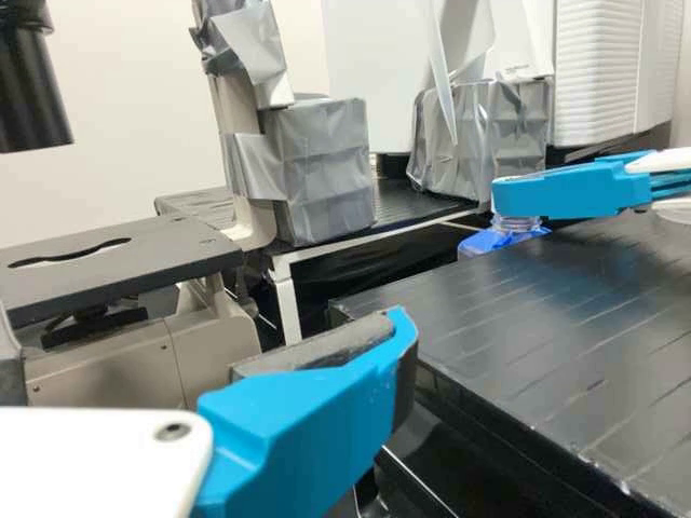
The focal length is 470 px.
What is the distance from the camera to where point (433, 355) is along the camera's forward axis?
0.21 metres

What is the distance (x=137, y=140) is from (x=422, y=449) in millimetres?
897

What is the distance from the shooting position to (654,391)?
0.549 feet

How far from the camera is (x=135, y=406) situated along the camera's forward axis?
1.106ft

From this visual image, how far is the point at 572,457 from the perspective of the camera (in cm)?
14.5

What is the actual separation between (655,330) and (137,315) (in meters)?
0.34

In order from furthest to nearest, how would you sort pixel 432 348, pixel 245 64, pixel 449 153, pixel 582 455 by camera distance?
pixel 449 153 > pixel 245 64 > pixel 432 348 > pixel 582 455

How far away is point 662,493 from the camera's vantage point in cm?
12.6

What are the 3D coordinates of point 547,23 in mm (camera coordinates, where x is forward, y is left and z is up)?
(471, -200, 235)

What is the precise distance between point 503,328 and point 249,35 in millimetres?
252

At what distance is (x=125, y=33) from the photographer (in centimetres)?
90.6

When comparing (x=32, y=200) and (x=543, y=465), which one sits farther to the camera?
(x=32, y=200)

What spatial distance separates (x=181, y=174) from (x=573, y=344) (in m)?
0.95

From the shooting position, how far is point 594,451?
0.472 ft

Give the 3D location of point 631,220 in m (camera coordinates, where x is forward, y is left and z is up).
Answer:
(0.366, -0.220, 0.030)

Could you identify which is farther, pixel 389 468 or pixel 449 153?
pixel 449 153

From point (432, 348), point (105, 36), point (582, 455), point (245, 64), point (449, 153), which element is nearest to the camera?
point (582, 455)

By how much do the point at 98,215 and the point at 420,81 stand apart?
0.71m

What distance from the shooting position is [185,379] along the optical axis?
0.35 m

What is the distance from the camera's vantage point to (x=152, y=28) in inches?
36.42

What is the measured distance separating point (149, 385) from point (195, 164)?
76.6 cm

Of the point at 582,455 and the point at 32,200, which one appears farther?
the point at 32,200

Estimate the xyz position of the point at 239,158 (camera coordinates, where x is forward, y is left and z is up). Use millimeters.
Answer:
(364, 82, 78)
